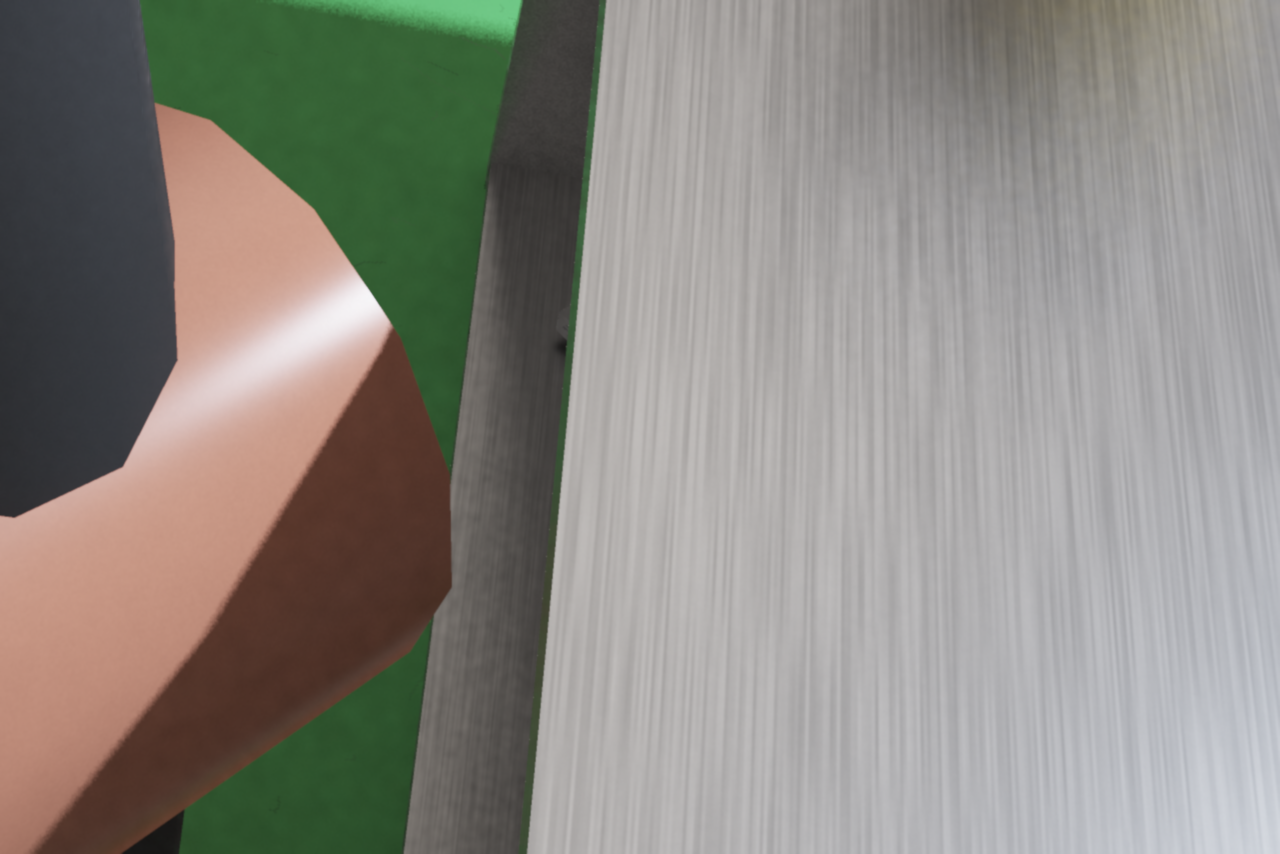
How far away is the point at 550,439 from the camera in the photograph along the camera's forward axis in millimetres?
712

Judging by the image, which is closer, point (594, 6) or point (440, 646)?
point (440, 646)

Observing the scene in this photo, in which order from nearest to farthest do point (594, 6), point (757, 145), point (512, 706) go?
point (757, 145) < point (512, 706) < point (594, 6)

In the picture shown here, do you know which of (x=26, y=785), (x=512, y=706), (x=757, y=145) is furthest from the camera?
(x=512, y=706)

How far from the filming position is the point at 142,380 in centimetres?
39.1

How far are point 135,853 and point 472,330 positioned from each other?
0.980 ft

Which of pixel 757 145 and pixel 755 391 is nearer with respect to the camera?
pixel 755 391

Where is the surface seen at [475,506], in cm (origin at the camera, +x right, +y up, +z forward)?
(-3.9, -1.9, 69.3)

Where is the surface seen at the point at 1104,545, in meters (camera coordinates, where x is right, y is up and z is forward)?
(0.061, -0.016, 0.383)

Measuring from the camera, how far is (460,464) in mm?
701

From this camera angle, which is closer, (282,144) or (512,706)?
(512,706)

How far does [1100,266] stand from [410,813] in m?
0.265

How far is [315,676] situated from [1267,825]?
0.141 m

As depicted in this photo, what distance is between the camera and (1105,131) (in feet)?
1.440

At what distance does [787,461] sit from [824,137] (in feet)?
0.211

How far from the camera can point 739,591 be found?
36.6 cm

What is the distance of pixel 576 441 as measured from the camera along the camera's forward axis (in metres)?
0.378

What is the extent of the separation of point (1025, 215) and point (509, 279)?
33.4 cm

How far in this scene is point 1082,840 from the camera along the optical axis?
351mm

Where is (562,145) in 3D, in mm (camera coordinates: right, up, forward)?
(-20, 74, 767)

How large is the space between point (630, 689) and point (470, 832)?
287mm

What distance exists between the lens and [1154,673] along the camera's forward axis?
370 mm

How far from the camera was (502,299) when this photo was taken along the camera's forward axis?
0.740 metres
